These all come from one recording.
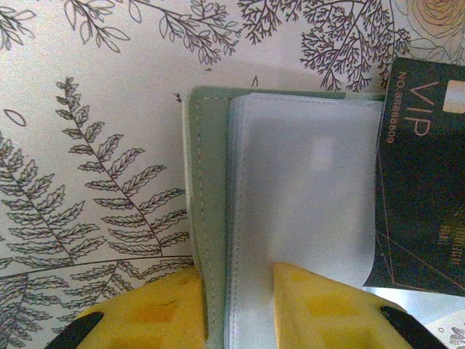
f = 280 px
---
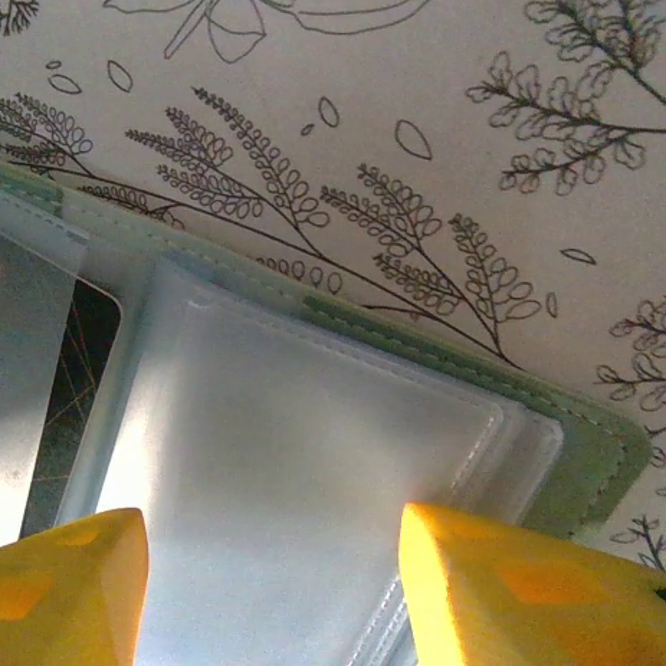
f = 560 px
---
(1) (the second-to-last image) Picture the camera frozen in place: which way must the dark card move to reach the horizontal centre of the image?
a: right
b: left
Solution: b: left
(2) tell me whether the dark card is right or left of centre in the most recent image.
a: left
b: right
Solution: a: left
